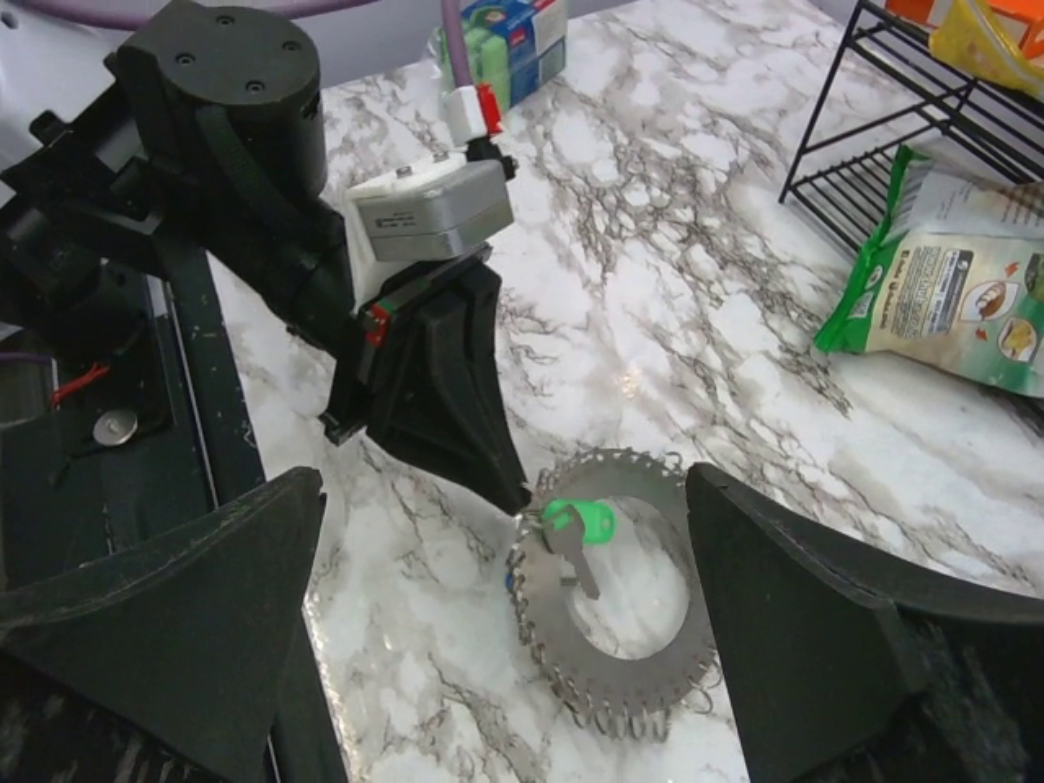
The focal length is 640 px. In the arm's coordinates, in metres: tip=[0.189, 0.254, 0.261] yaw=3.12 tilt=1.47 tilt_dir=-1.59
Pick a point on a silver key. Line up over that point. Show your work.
Silver key: at (563, 542)
Spot straight below the gripper: (520, 681)
Gap right in the image ≈ 0.024 m
Gap up in the image ≈ 0.059 m
Image right, in the arm's axes = (cos(yaw), sin(yaw)) = (cos(3.12), sin(3.12)) = (-1.000, 0.022)
Image up, in the arm's axes = (-sin(yaw), cos(yaw)) = (-0.022, -1.000)
Move = gap right × image right + gap up × image up = 0.024 × (-1.000, 0.022) + 0.059 × (-0.022, -1.000) = (-0.025, -0.058) m
New position = tip + move = (0.189, 0.254) + (-0.025, -0.058) = (0.164, 0.196) m
Length of the move = √((-0.025)² + (-0.058)²) = 0.063 m
Already lined up (within 0.02 m)? 0.063 ≥ 0.02, so no
